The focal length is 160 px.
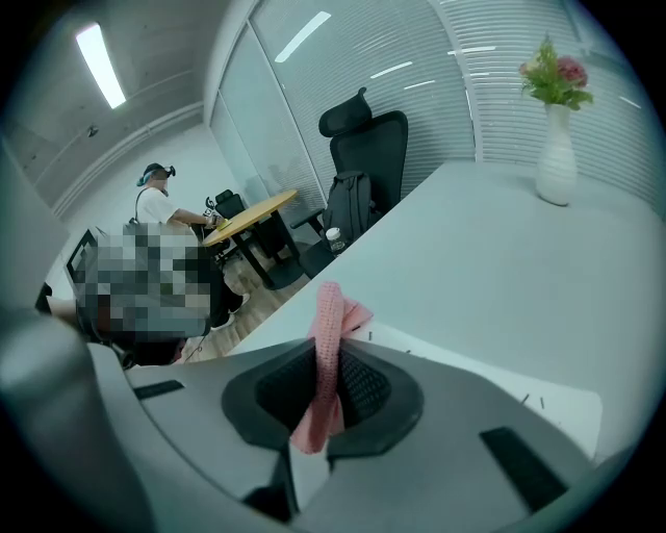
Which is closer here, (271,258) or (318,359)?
(318,359)

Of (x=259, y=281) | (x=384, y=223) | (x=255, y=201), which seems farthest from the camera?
(x=255, y=201)

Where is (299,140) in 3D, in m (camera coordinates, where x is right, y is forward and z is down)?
(-0.253, 1.082, -0.979)

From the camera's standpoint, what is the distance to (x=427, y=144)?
22.79 inches

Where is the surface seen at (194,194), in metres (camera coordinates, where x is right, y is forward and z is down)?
(-2.552, 2.263, -1.241)

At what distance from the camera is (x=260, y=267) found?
1.485m

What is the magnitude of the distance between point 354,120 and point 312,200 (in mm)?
941

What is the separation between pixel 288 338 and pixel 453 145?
91.5 centimetres

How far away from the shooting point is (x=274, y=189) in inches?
73.76

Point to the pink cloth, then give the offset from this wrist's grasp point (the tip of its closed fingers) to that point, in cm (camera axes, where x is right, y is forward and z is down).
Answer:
(328, 354), offset (0.6, -2.3, 0.2)

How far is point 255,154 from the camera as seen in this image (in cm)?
164.3

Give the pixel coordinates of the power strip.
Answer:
(567, 407)

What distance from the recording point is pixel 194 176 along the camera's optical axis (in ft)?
7.086

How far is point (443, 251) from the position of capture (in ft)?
0.604

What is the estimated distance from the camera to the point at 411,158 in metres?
0.679

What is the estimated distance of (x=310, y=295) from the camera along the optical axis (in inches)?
8.27

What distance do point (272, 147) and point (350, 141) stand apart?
42.01 inches

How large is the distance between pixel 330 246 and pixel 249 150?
75.27 inches
